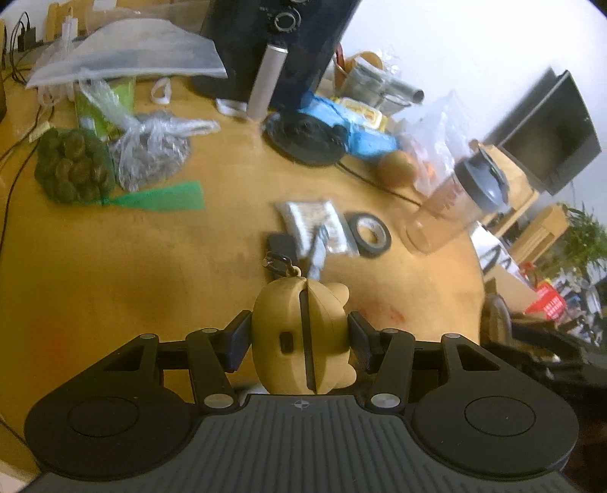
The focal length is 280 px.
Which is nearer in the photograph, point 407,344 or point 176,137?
point 407,344

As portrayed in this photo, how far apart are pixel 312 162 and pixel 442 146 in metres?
0.250

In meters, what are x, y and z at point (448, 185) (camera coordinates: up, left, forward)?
(0.094, -0.200, 0.346)

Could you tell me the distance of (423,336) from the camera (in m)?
0.356

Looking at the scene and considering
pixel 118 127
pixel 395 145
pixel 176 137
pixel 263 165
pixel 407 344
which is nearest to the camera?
pixel 407 344

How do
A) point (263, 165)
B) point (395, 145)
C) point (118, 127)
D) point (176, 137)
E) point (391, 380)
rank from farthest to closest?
1. point (395, 145)
2. point (263, 165)
3. point (176, 137)
4. point (118, 127)
5. point (391, 380)

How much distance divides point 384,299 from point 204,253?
0.765ft

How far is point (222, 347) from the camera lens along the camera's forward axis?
9.5cm

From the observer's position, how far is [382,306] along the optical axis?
35.2cm

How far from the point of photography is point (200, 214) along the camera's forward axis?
30.7cm

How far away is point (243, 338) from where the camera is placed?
0.370 ft

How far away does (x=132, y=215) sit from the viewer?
0.269 meters

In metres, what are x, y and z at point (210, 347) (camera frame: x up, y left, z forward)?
(-0.032, 0.031, 0.087)

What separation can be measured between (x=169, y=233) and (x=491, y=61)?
1.061 metres

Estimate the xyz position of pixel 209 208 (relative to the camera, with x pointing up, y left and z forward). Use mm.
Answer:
(52, 111, 316)

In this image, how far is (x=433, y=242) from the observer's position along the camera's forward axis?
38.3cm

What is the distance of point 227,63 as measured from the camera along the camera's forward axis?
14.45 inches

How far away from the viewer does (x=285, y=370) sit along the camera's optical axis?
116 mm

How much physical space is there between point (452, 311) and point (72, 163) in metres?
0.569

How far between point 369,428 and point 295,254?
269mm

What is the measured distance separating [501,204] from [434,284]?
178 millimetres

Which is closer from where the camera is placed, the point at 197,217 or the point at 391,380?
the point at 391,380

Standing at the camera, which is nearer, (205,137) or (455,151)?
(205,137)
